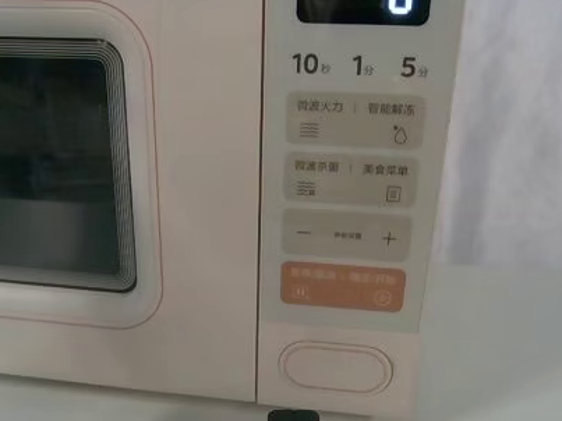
Input: What distance is the button located at (336, 365) from the camera at?
Output: 27.9 cm
Input: camera to the point at (190, 395) longer than camera to the point at (278, 276)? Yes or no?
Output: yes
Input: Camera distance of the point at (6, 43)?
Output: 24.9 cm
Input: Depth to the point at (366, 173), please.
Output: 24.5 cm
Input: How far does the point at (190, 395) sit from the button located at (336, 365)?
Output: 9.5 cm
Input: Determine whether the point at (226, 305) is positioned at a distance of less than 49 cm from the camera. Yes or no?
Output: yes
Input: what is distance of the point at (445, 45) to the camera
Output: 22.5 cm
